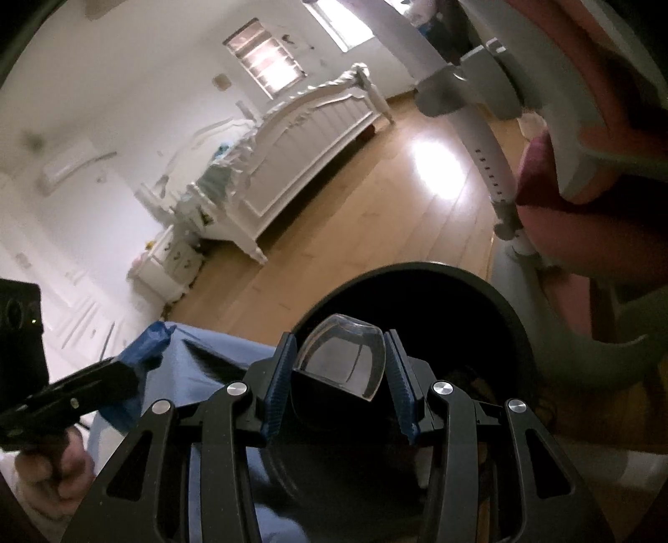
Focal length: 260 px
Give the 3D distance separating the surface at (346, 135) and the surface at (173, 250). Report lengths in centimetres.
203.8 centimetres

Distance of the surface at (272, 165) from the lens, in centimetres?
155.0 centimetres

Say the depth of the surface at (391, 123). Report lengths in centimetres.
214.9 centimetres

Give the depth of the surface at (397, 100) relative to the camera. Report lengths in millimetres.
2674 millimetres

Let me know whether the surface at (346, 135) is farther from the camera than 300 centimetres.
no

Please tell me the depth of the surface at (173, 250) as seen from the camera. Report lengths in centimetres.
232.0 centimetres

